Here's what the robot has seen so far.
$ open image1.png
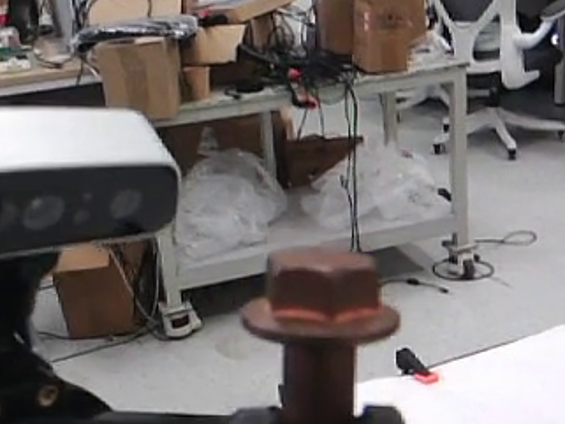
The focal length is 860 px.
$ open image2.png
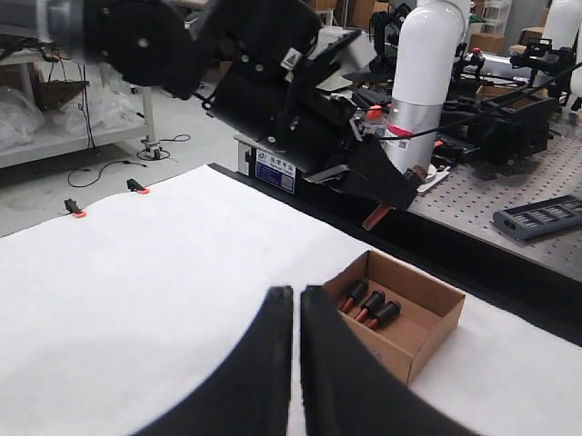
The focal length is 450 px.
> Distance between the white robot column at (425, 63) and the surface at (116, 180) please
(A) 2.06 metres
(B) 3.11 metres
A
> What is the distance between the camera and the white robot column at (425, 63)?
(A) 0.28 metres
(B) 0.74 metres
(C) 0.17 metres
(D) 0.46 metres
B
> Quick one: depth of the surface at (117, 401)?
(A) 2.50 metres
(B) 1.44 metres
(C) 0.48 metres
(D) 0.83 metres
C
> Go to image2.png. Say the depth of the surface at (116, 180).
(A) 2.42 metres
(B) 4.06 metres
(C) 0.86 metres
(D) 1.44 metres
A
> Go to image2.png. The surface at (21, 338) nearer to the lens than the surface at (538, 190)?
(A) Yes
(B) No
A
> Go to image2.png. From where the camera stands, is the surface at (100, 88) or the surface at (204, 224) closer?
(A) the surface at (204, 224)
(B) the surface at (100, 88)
A
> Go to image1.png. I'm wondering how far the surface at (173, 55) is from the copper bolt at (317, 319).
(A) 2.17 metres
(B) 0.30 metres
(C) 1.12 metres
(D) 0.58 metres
A
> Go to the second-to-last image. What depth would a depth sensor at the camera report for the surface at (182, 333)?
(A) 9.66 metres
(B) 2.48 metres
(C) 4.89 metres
B
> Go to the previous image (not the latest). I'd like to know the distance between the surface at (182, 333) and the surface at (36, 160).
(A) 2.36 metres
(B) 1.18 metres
A
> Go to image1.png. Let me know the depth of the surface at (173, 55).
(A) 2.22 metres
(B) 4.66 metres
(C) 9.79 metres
A
